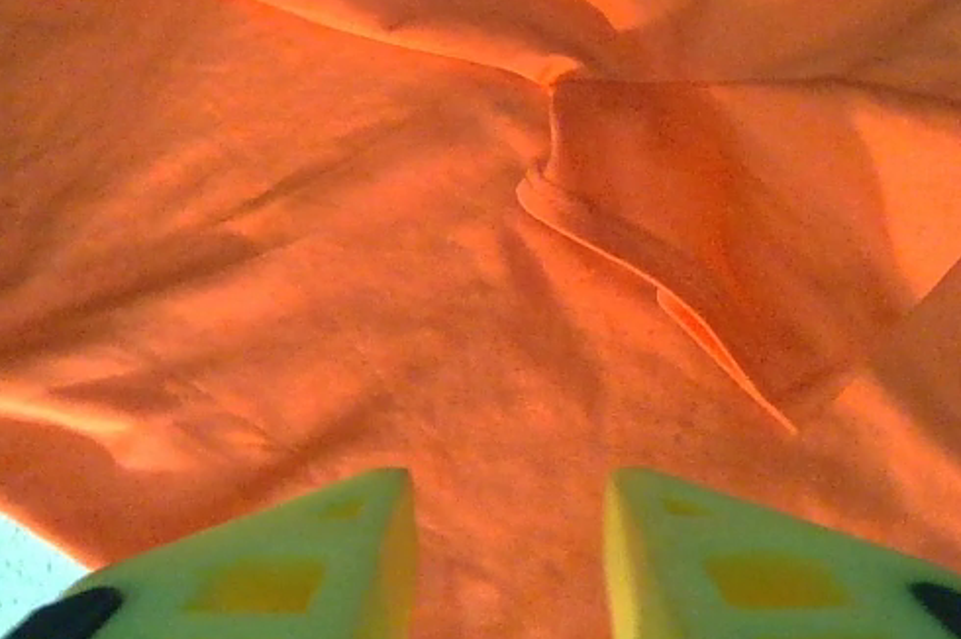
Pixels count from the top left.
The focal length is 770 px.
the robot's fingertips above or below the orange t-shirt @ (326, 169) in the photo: below
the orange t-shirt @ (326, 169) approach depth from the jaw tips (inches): 10
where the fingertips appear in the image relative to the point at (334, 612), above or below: above
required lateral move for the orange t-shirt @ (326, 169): left
